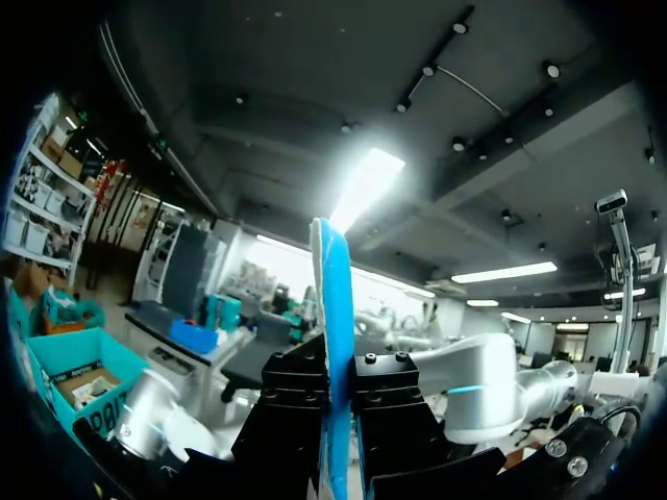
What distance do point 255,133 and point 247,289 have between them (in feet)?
12.251

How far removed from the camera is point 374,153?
5.752ft

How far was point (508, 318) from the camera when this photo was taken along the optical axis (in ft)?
15.655

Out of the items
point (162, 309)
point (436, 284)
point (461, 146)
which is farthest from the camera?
point (436, 284)

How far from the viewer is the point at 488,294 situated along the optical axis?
15.598ft

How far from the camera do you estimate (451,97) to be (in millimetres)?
1422

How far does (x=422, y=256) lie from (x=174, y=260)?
15.732 ft

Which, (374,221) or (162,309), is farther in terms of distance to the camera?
(374,221)

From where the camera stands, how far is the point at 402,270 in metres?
5.187

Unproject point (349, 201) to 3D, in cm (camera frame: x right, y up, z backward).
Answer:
(11.7, 63.4, -252.1)

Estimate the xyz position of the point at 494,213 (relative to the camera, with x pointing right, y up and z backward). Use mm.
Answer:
(2387, 662, -2747)

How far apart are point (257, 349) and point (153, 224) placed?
3790 mm

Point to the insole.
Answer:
(336, 314)

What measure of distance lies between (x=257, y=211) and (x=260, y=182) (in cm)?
133.8

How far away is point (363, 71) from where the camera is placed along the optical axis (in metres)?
1.524

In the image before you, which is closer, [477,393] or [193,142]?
[477,393]

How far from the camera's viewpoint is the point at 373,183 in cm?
209.8

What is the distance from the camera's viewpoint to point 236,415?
1106 mm
